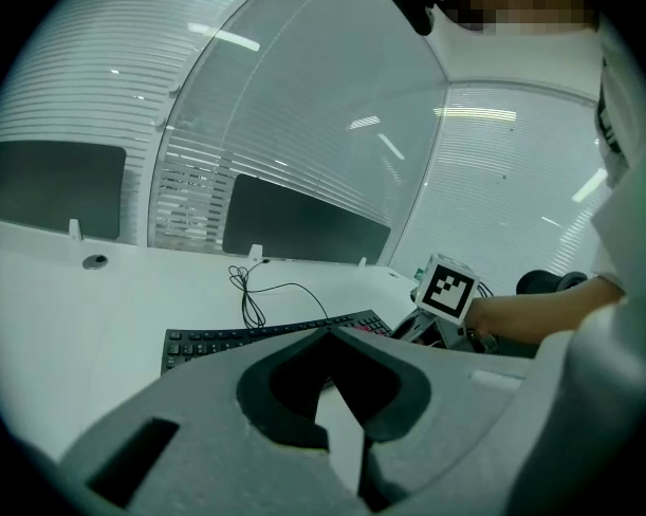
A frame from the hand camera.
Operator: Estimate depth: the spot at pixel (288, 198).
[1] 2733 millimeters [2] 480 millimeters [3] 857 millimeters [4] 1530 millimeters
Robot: 2
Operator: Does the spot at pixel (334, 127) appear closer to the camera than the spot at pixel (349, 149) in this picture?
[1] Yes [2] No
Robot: 1
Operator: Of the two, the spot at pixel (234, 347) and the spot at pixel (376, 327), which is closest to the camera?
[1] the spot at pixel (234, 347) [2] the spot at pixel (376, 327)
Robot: 1
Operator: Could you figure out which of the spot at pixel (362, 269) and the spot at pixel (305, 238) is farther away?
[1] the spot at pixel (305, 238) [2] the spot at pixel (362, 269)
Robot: 2
